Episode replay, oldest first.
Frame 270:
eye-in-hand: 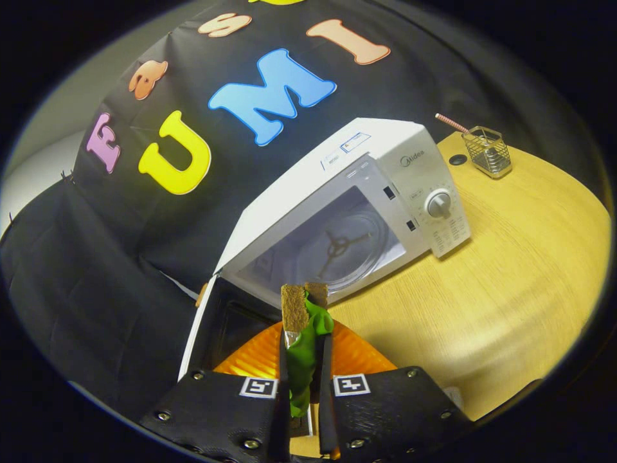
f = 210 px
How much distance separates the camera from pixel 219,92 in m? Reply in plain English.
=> Pixel 219,92 has a depth from the camera of 0.502 meters.
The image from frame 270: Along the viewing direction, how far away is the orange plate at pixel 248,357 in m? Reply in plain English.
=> From the lens, the orange plate at pixel 248,357 is about 0.085 meters away.
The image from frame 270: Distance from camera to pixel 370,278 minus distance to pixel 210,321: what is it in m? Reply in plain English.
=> Measured from the camera, pixel 370,278 sits behind pixel 210,321 by 0.125 meters.
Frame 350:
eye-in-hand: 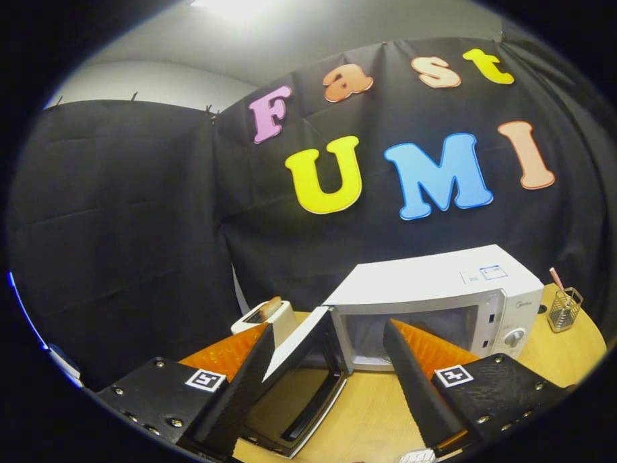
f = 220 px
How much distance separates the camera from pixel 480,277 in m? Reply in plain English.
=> From where the picture was taken, pixel 480,277 is about 0.298 meters away.
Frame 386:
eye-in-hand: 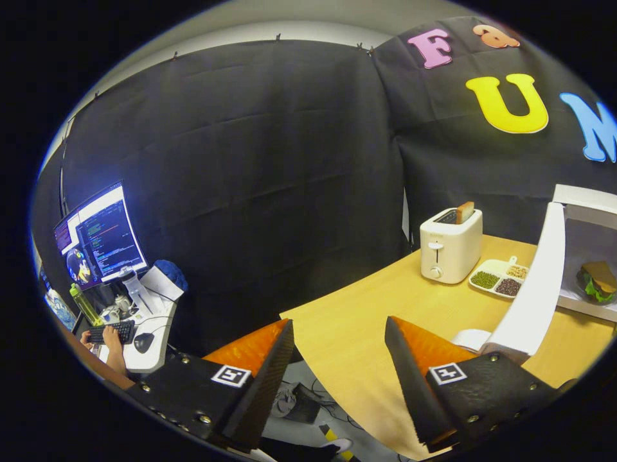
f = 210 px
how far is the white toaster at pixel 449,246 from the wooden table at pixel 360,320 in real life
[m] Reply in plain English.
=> The distance from the wooden table at pixel 360,320 to the white toaster at pixel 449,246 is 0.275 meters.
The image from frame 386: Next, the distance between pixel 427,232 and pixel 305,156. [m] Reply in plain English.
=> The vector from pixel 427,232 to pixel 305,156 has a length of 0.557 meters.
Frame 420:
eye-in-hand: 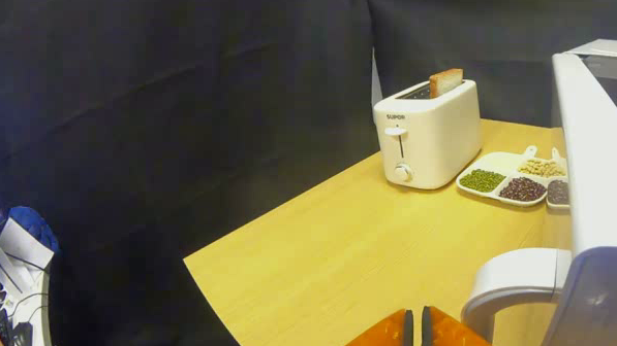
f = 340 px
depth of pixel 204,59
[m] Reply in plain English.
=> Pixel 204,59 has a depth from the camera of 0.777 meters.
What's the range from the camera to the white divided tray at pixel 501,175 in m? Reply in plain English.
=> Measured from the camera, the white divided tray at pixel 501,175 is 0.476 meters away.
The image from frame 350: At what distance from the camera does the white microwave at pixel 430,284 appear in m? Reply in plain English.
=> From where the picture was taken, the white microwave at pixel 430,284 is about 0.349 meters away.
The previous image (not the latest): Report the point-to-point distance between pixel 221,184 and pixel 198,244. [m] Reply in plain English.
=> Taking depth into account, pixel 221,184 and pixel 198,244 are 0.266 meters apart.
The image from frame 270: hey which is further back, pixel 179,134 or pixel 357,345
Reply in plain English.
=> Of pixel 179,134 and pixel 357,345, the more remote from the camera is pixel 179,134.
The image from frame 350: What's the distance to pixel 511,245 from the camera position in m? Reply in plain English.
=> From where the picture was taken, pixel 511,245 is about 0.514 meters away.
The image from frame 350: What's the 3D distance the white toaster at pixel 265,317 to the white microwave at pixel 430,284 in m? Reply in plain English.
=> Measured in 3D, the distance from the white toaster at pixel 265,317 to the white microwave at pixel 430,284 is 0.426 meters.
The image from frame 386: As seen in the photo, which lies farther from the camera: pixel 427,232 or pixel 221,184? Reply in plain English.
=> For pixel 427,232 versus pixel 221,184, the deeper object is pixel 221,184.
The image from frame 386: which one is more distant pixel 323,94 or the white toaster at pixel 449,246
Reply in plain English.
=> Out of pixel 323,94 and the white toaster at pixel 449,246, the one further from the camera is pixel 323,94.
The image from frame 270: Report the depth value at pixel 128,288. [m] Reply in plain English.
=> Measured from the camera, pixel 128,288 is 0.660 meters away.
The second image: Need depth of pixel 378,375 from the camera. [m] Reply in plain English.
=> The distance from the camera to pixel 378,375 comes out to 0.367 meters.
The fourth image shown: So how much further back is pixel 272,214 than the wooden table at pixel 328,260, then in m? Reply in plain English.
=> The depth of pixel 272,214 exceeds that of the wooden table at pixel 328,260 by 0.167 meters.
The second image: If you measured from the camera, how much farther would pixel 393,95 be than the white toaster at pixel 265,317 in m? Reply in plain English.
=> The range offset of pixel 393,95 beyond the white toaster at pixel 265,317 is 0.112 meters.
